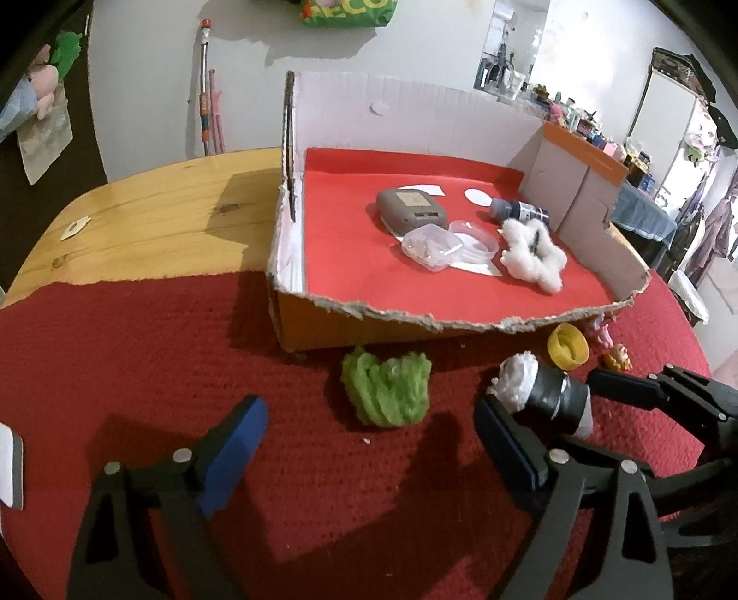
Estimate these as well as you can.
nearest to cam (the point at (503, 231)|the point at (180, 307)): The point at (180, 307)
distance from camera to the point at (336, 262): 0.17 m
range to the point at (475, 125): 0.23 m
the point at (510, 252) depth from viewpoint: 0.18 m
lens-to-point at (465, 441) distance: 0.12 m
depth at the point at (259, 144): 0.98 m
